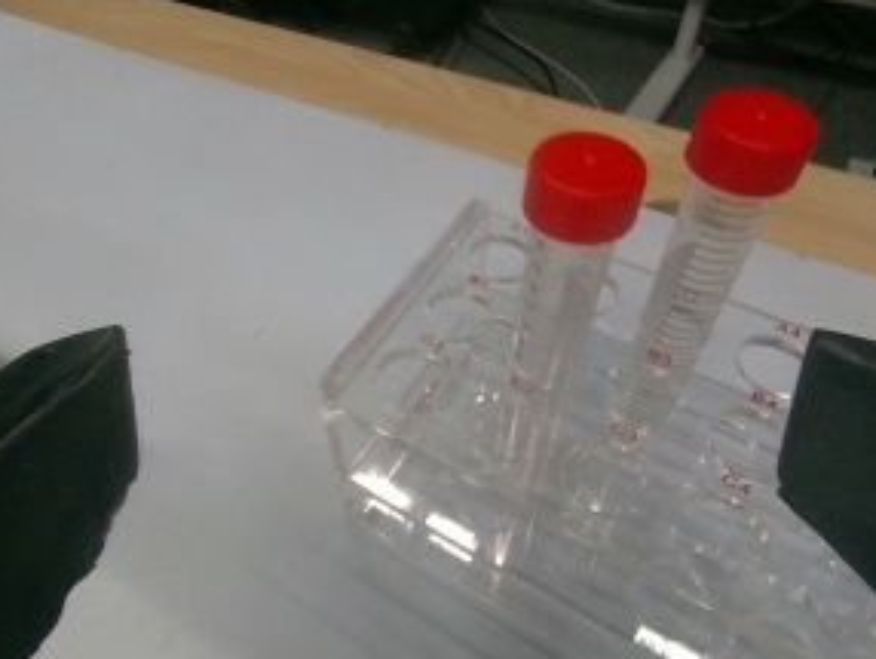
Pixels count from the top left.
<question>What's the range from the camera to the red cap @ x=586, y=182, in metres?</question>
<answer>0.114 m</answer>
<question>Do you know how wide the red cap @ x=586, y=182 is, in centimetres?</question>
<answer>1.9 cm</answer>
